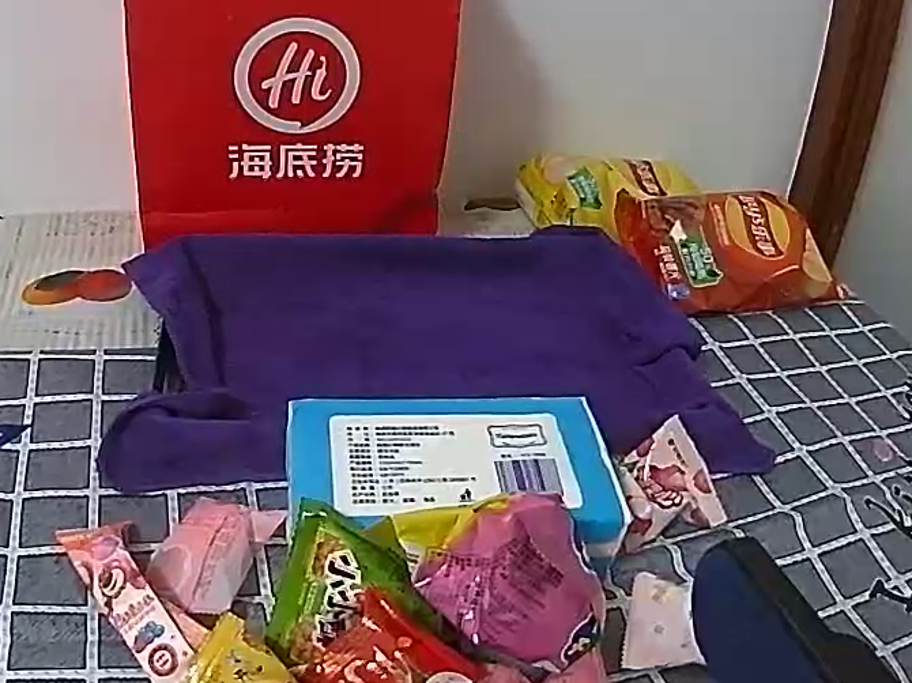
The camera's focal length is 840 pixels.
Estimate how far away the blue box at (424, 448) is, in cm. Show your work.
True span: about 16.3 cm
Edges: (289, 422), (620, 488)
Apparent span = sqrt((620 - 289)^2 + (488 - 422)^2) = 338 px
Depth = focal length * true span / apparent span = 840 * 16.3 / 338 = 40.5 cm
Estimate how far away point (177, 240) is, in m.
0.586
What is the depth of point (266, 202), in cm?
60.3
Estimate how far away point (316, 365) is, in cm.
53.0
